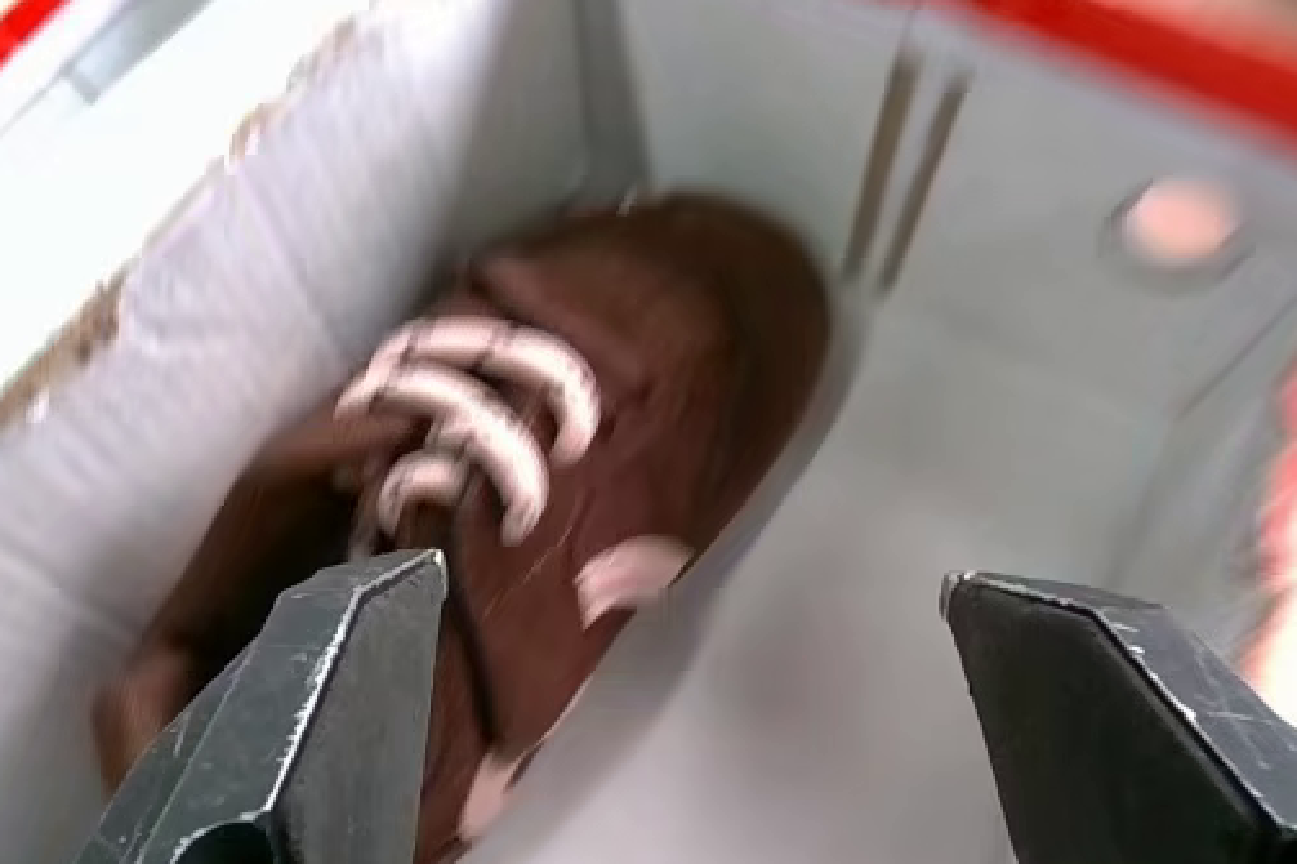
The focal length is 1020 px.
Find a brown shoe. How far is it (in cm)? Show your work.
Location: (589, 406)
Edge pixels: (320, 407), (613, 640)
Size in the image = sqrt((613 - 320)^2 + (640 - 407)^2) = 374 px
Physical size ≈ 6.3 cm
Distance from the camera = focal length * physical size / size in the image = 1020 * 6.3 / 374 = 17.2 cm
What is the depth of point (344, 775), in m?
0.069
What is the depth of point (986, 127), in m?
0.176
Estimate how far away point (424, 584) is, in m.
0.099
